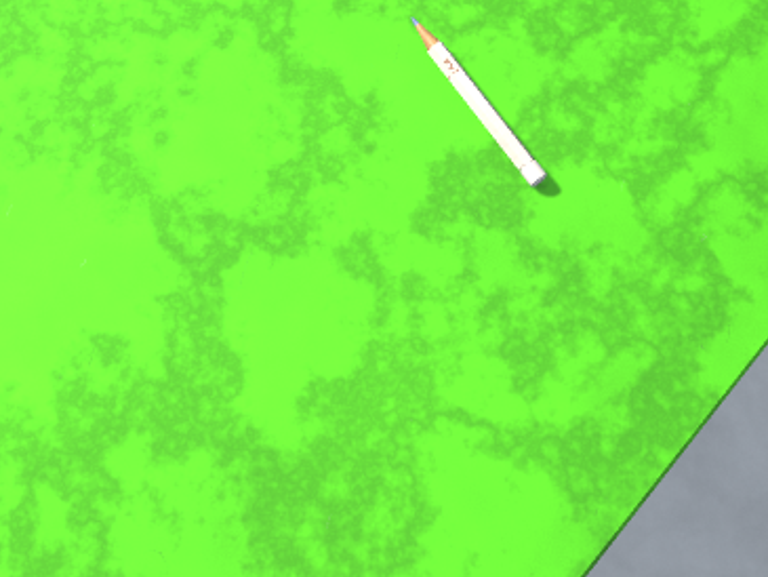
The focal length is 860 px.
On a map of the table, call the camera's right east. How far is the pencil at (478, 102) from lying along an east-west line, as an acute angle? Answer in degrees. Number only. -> 55
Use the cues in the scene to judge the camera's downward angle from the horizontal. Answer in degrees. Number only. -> 80
